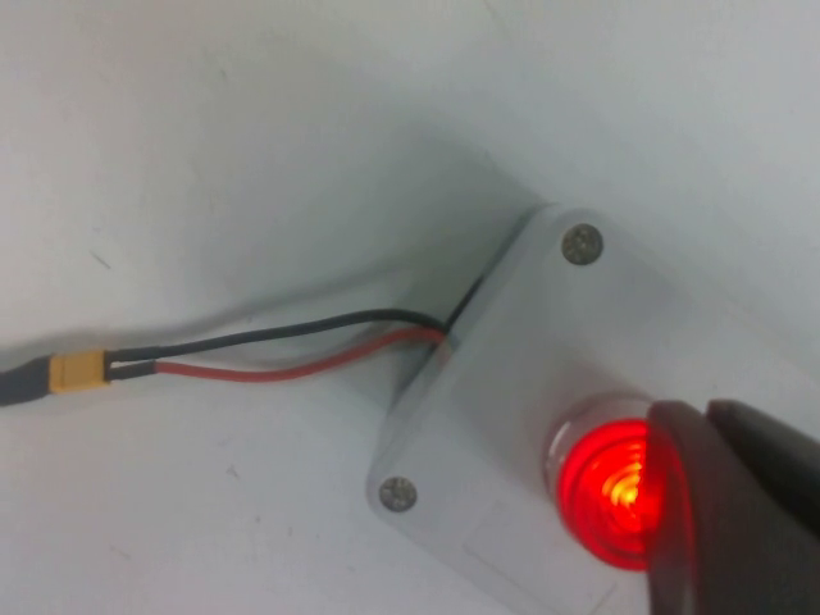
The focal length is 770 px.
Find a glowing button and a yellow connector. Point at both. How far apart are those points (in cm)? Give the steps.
Glowing button: pixel (602, 492), depth ≈ 13.2 cm
Yellow connector: pixel (77, 372), depth ≈ 21.7 cm
Gap across the image ≈ 12.5 cm
Depth gap = 21.7 - 13.2 = 8.5 cm
Straight-line distance = √(gap across the image² + depth gap²) = √(12.5² + 8.5²) = 15.1 cm
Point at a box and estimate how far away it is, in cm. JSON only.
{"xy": [506, 372], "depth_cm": 14.2}
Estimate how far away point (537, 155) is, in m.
0.202
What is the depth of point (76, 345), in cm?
22.0
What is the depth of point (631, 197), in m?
0.202
